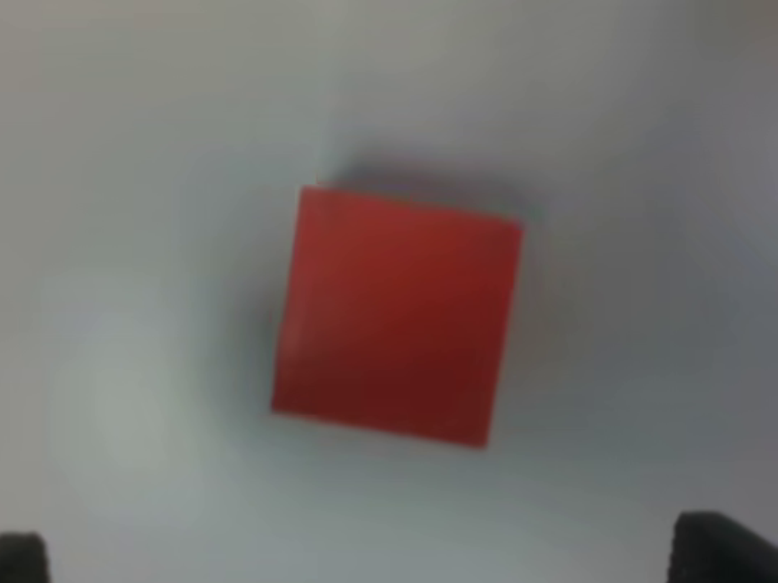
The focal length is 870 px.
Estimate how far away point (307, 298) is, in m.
0.153
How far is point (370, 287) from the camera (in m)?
0.152
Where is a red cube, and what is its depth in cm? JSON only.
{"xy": [397, 317], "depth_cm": 15.2}
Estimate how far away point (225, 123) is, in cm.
19.0
